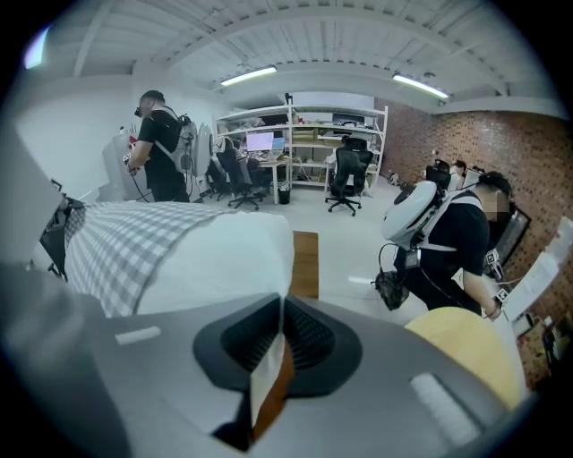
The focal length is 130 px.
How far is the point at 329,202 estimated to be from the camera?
225.0 centimetres

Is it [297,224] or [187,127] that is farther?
[297,224]

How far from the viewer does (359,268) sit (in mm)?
1126

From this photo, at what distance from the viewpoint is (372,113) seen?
1.96 m

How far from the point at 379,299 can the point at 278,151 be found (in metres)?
2.32

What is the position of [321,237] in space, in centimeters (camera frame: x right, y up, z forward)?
(40.8, -11.1, 150.9)

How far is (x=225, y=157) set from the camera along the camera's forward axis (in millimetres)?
1625

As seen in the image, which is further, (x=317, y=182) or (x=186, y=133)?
(x=317, y=182)

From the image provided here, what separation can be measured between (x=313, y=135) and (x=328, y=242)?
212.4 centimetres

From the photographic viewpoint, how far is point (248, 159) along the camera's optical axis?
178.0 cm

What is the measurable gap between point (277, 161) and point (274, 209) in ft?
2.52

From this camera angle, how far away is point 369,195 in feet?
8.42

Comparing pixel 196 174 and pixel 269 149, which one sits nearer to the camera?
pixel 196 174

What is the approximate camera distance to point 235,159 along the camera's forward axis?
64.75 inches

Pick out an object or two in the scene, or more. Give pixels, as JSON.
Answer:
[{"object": "white pillow", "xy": [224, 255]}, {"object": "checked pillowcase", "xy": [134, 241]}]

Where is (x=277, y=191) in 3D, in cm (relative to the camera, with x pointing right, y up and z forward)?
(-12.7, 58.4, 217.3)

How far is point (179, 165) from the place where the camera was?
758 millimetres

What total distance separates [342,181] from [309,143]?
1.22 m
